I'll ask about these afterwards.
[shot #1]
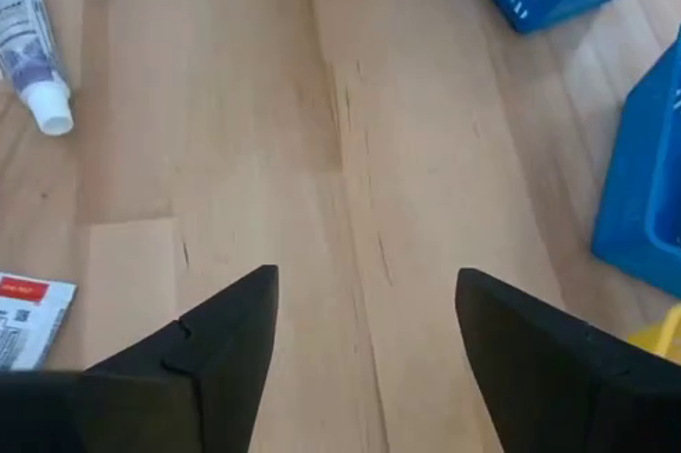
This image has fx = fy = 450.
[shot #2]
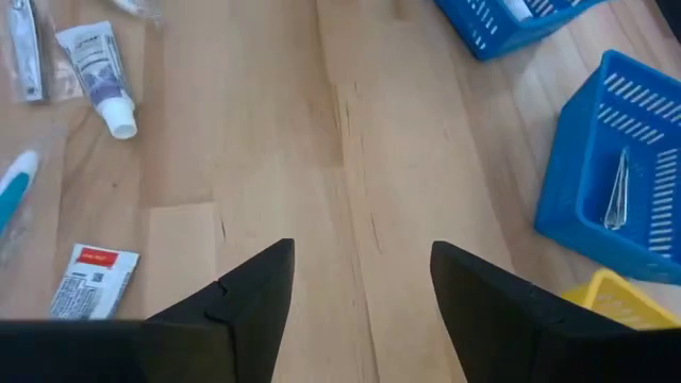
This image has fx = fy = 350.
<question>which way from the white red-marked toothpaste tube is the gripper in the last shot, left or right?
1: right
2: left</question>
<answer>1</answer>
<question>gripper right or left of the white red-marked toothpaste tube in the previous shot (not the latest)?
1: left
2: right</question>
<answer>2</answer>
